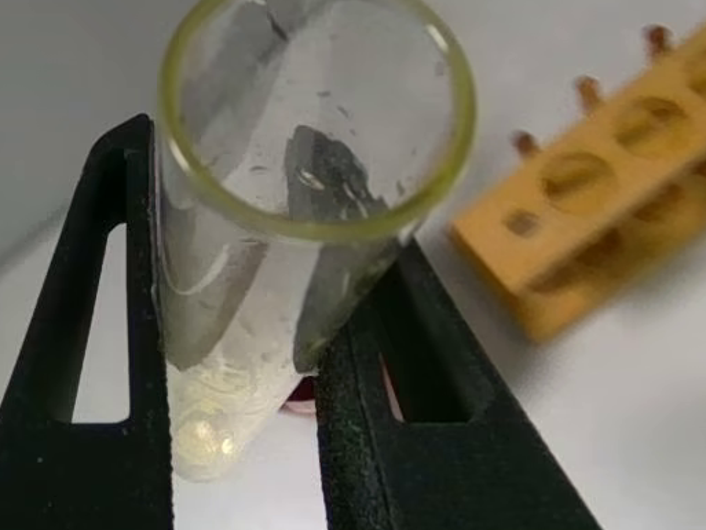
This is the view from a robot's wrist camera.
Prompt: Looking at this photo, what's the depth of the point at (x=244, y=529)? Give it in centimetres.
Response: 42.6 centimetres

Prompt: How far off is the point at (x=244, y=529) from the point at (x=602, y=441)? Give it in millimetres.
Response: 161 millimetres

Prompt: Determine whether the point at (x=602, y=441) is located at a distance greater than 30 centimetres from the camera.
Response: yes

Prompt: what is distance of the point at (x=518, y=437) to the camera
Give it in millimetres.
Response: 86 millimetres

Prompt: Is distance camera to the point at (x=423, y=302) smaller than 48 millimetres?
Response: no

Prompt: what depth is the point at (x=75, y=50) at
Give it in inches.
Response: 16.8 inches

